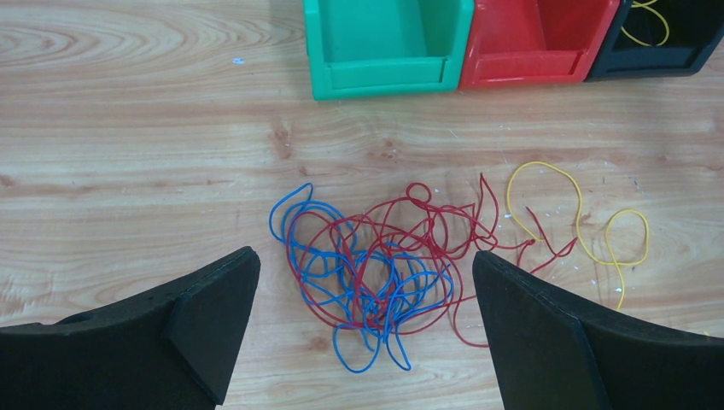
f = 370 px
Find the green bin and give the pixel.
(384, 79)
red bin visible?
yes
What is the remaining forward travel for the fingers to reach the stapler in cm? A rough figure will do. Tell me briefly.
I can't answer that: there isn't a stapler in the photo.
